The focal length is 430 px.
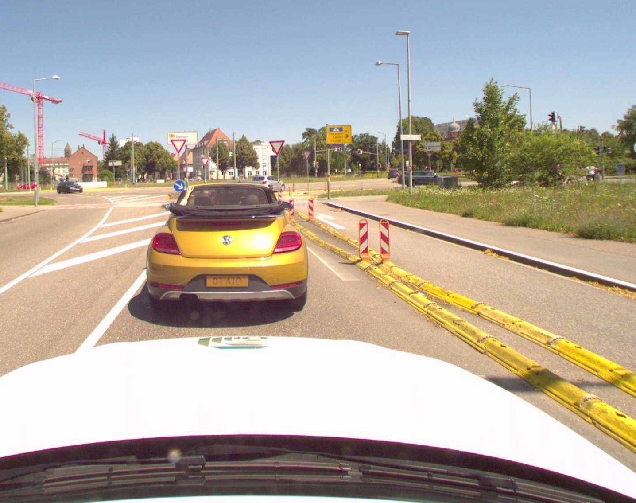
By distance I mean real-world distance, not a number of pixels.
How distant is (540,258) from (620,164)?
64.2 metres

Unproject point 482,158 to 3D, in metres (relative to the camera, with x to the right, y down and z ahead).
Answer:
(8.55, -5.07, 25.02)

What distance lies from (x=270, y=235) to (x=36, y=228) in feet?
41.0

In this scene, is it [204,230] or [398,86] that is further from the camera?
[398,86]

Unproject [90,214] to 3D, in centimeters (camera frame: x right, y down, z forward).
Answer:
(-1054, -154, 1823)

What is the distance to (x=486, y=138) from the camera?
25161mm

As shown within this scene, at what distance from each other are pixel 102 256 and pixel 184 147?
1298cm

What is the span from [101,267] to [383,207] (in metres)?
13.2

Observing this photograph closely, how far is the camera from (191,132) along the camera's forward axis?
23877 millimetres

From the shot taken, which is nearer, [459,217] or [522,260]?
[522,260]

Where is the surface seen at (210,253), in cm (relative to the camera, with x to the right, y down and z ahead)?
(-112, 2, 433)

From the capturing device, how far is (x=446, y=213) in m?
15.3

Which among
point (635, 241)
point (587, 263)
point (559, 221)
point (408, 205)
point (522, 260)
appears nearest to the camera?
point (587, 263)

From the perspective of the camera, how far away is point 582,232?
10054 mm

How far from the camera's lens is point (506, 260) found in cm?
832

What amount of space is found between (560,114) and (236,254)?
4355 centimetres

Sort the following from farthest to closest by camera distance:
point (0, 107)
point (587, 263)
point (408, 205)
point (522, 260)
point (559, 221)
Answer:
point (0, 107)
point (408, 205)
point (559, 221)
point (522, 260)
point (587, 263)

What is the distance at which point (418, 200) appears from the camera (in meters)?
18.2

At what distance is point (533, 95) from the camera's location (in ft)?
159

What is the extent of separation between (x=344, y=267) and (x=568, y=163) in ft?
78.8

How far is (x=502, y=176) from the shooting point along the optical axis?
82.1ft

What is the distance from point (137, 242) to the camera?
9.58 metres
